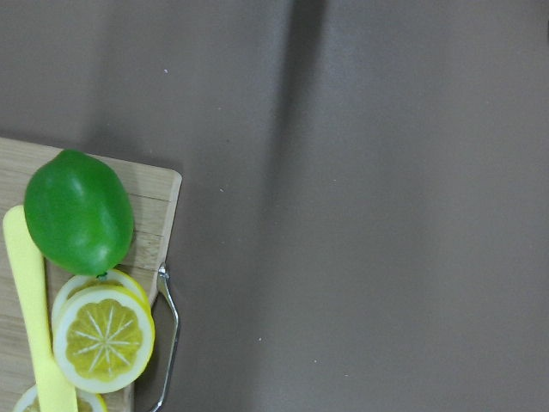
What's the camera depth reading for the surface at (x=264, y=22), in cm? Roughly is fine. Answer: 28 cm.
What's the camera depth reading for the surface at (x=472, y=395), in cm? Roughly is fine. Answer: 26 cm.
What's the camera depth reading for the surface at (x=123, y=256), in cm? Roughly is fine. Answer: 23 cm.
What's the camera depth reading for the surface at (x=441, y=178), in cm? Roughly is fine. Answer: 27 cm.
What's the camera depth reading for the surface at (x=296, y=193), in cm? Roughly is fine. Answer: 27 cm.
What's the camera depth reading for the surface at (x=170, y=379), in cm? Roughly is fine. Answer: 26 cm.
